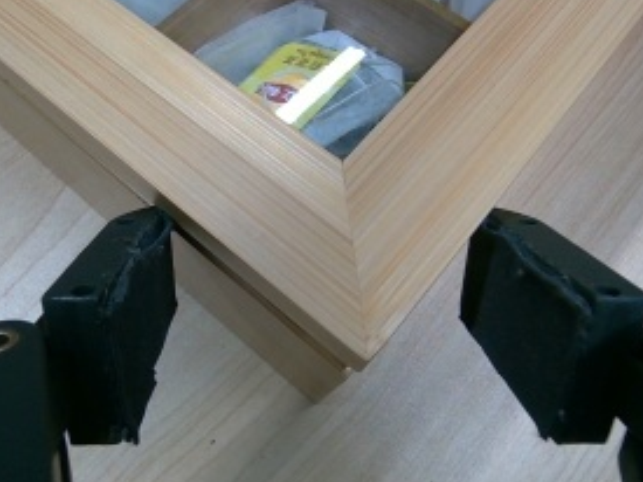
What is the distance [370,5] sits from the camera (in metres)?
0.13

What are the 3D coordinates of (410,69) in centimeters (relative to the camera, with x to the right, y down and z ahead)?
(2.4, -4.6, 13.9)

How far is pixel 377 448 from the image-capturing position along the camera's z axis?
15.4 cm

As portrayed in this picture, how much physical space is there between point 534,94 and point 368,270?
5.0 cm

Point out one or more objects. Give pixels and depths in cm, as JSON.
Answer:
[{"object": "yellow-labelled bag", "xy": [312, 73], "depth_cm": 13.0}]

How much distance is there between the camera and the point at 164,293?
0.09m

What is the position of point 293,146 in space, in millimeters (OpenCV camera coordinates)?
(-6, -18, 100)

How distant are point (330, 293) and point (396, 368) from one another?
0.266ft

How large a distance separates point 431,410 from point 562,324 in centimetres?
9.1

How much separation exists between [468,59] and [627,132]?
0.13 metres

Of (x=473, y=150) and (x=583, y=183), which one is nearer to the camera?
(x=473, y=150)

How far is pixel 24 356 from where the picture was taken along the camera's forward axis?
6.3 centimetres

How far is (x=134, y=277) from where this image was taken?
7.7cm

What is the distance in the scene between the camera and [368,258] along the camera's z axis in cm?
9.5

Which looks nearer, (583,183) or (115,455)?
(115,455)

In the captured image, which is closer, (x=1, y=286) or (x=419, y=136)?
(x=419, y=136)

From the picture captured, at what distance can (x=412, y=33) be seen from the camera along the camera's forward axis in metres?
0.13

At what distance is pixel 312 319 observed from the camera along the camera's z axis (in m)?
0.09
